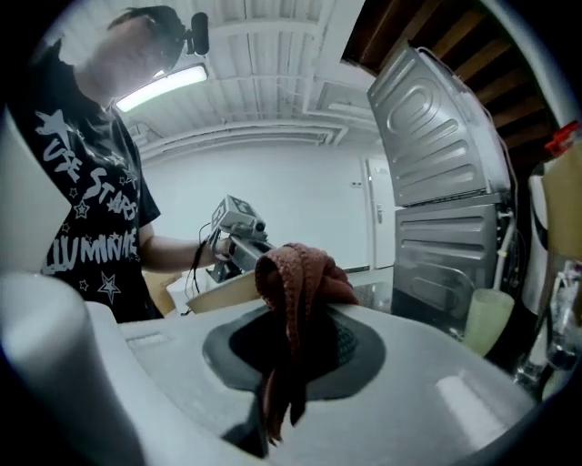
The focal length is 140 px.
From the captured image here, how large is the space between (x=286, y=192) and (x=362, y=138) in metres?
1.760

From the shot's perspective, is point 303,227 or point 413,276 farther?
point 303,227

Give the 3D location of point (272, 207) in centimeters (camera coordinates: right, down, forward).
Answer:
(-32.4, -33.0, 207.9)

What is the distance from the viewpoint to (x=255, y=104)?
60.80 inches

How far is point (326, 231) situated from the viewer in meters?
2.130

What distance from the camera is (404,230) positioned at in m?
0.603

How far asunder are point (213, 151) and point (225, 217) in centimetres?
255.3

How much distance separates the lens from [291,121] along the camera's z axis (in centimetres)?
168.8

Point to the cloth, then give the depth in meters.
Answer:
(296,278), 0.073 meters

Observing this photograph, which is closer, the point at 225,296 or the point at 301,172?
the point at 225,296

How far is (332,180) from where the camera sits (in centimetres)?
214.1

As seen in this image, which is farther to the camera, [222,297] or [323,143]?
[323,143]

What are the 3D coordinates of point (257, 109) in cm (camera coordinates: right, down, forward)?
(-53.7, -179.0, 165.6)

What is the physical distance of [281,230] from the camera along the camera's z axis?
2.083m

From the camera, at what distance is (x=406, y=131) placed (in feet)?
1.547

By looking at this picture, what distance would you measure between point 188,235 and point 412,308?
2.686m

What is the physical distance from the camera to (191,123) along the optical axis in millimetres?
1608

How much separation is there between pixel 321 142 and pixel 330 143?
18.0cm
